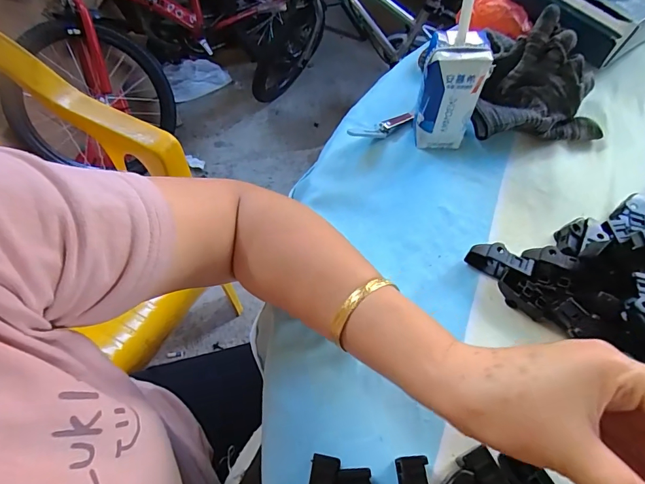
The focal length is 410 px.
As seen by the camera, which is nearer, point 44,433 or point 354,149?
point 44,433

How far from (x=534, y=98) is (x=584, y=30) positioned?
11.8 cm

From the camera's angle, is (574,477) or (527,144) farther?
(527,144)

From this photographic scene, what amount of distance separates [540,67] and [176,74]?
1717 millimetres

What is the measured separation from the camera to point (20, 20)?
1.36m

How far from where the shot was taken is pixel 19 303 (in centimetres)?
17.8

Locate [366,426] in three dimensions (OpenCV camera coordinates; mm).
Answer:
(30, 127, 280)

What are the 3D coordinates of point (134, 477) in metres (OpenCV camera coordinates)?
(-0.101, 0.127, 0.218)

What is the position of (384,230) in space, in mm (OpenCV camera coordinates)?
(55, -10, 363)

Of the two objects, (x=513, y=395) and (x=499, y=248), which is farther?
(x=499, y=248)

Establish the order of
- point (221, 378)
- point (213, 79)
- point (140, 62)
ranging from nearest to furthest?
1. point (221, 378)
2. point (140, 62)
3. point (213, 79)

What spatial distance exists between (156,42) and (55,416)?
195.9cm

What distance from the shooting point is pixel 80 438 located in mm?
193

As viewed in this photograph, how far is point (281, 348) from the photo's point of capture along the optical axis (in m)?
0.31

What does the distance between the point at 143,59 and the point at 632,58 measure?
57.56 inches

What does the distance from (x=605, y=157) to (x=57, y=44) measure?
59.91 inches

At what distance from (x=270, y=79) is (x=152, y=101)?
1.632 ft

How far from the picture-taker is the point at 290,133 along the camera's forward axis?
1686mm

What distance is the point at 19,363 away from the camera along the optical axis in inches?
6.75

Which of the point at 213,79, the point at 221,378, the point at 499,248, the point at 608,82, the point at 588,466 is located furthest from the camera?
the point at 213,79

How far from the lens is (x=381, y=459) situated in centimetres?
27.0

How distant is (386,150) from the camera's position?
1.375 feet

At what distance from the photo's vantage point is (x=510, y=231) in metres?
0.36
